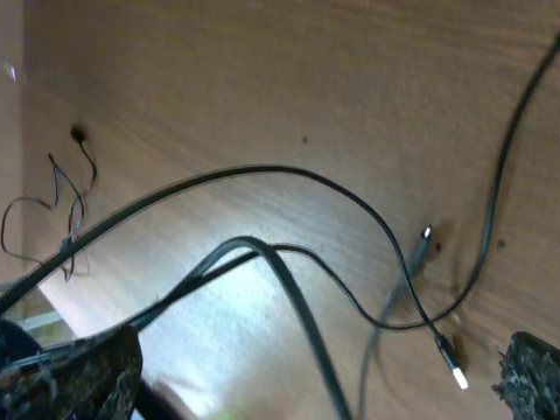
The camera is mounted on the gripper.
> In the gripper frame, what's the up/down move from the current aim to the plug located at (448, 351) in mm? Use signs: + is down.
121
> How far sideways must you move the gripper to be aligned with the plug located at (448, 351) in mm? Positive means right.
81
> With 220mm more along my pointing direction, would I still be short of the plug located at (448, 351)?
no
